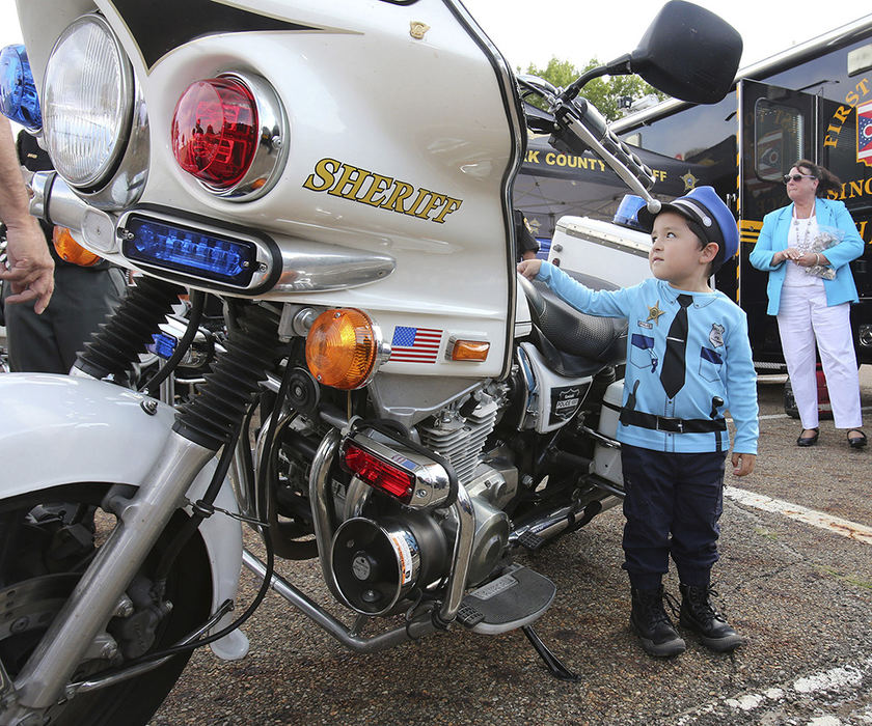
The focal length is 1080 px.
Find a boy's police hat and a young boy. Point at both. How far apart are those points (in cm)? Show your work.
Boy's police hat: pixel (704, 218), depth ≈ 225.1 cm
Young boy: pixel (676, 411), depth ≈ 224.3 cm
Offset in the image plane ≈ 40.6 cm
Depth offset = 225.1 − 224.3 = 0.8 cm
Distance = √(offset in the image plane² + depth offset²) = √(40.6² + 0.8²) = 40.6 cm
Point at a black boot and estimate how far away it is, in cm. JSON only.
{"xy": [654, 623], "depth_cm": 225.5}
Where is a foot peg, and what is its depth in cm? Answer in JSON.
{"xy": [507, 602], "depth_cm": 197.7}
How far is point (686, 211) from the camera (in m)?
2.258
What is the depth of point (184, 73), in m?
1.587
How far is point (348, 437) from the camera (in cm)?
177.4
